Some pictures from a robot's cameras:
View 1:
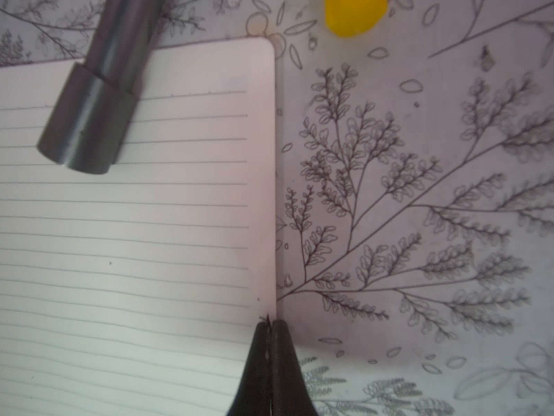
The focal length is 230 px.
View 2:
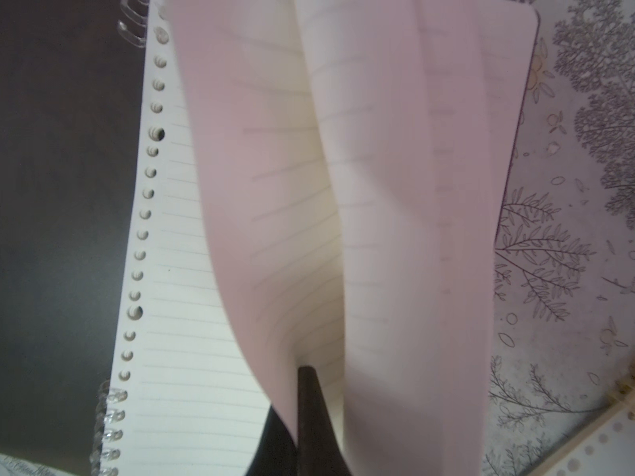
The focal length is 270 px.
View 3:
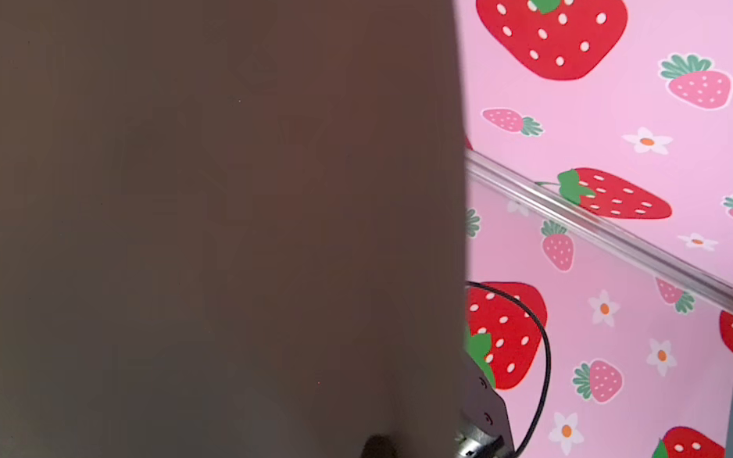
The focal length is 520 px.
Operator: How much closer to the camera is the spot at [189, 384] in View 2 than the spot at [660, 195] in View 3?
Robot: 62 centimetres
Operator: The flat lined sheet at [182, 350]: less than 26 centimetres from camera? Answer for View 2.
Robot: Yes
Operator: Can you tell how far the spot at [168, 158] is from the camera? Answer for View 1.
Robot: 9 centimetres
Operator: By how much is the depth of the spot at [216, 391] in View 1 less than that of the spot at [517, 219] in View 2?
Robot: 5 centimetres
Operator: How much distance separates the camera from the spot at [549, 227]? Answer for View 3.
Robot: 94 centimetres
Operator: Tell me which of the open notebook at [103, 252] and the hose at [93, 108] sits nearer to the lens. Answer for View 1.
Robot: The hose
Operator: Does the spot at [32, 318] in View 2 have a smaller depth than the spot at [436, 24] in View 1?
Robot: No
